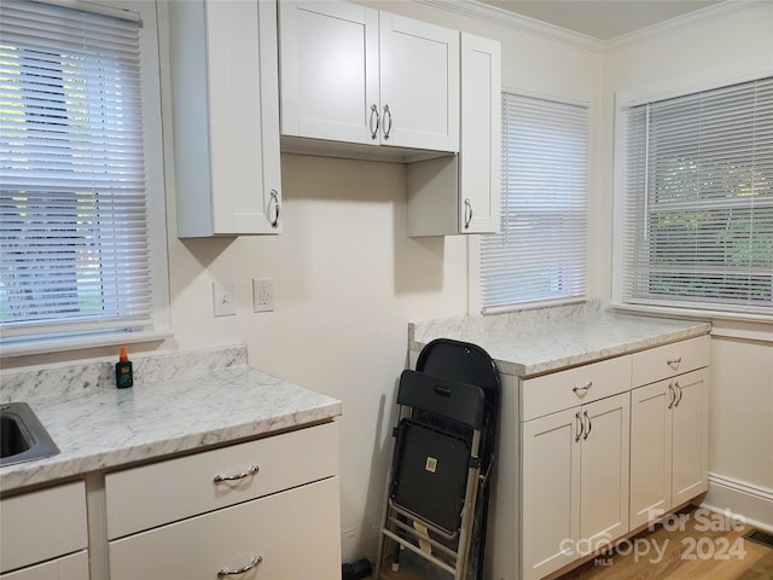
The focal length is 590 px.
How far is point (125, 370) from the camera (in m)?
1.91
